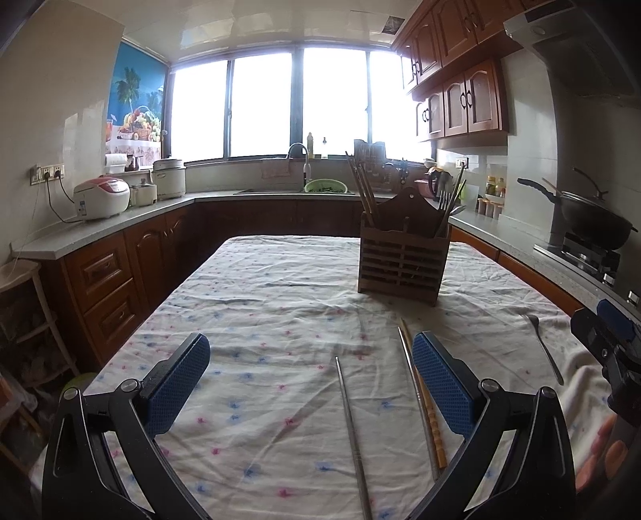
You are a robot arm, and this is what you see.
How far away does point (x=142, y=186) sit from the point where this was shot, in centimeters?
122.9 centimeters

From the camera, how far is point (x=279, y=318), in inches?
13.7 inches

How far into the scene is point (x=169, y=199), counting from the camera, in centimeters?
148.6 centimeters

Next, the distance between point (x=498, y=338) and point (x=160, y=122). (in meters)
2.813 meters

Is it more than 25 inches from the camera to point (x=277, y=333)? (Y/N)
N

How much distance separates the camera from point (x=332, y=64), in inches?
70.4 inches

